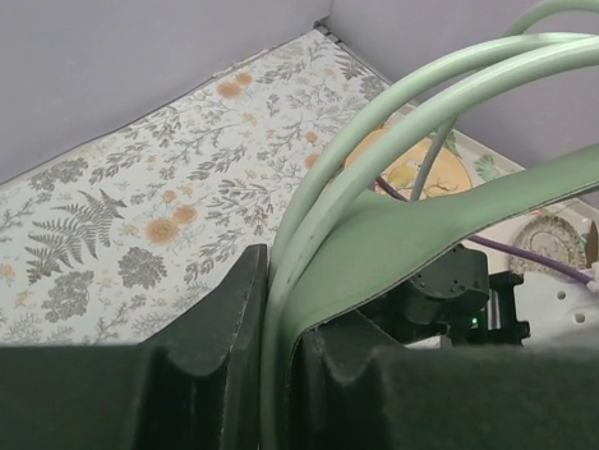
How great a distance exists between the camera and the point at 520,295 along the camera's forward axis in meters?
0.42

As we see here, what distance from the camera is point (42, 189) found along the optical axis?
669 millimetres

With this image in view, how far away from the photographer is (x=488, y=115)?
2.841ft

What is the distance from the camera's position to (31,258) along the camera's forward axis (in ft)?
2.02

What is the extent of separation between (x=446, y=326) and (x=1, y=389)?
415 millimetres

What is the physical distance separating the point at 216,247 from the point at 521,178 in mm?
591

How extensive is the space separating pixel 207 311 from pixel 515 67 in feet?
0.26

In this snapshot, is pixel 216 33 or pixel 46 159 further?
pixel 216 33

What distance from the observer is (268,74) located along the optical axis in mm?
870

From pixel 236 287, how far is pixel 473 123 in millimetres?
872

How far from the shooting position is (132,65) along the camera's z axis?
70.1 centimetres

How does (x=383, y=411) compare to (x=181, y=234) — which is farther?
(x=181, y=234)

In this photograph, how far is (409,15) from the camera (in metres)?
0.86

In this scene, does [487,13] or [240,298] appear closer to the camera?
[240,298]

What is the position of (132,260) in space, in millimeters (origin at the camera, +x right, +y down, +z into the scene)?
(-215, 45, 641)

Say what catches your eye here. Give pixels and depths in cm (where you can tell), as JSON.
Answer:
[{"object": "pale green cable", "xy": [422, 79]}, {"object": "padded headband", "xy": [498, 209], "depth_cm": 10.1}]

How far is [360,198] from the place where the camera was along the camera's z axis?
0.12 meters

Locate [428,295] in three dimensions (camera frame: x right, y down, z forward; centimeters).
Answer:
(9.2, 5.0, 36.5)
